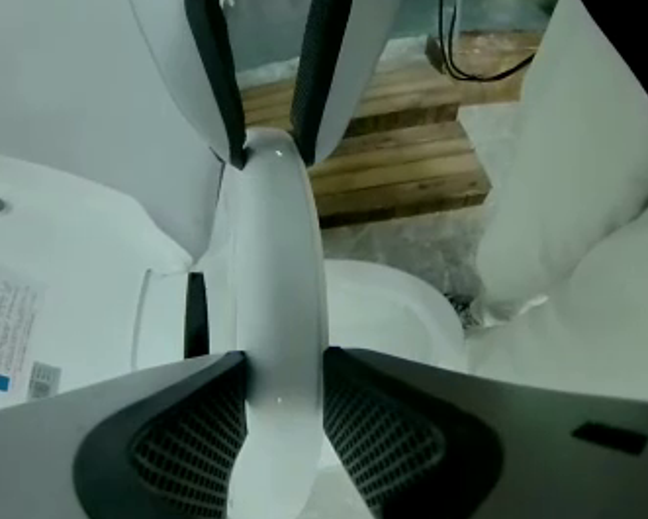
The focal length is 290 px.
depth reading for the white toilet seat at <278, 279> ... 10 centimetres
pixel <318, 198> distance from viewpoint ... 108 centimetres
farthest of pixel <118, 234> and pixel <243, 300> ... Pixel <118, 234>
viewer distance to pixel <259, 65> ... 114 centimetres
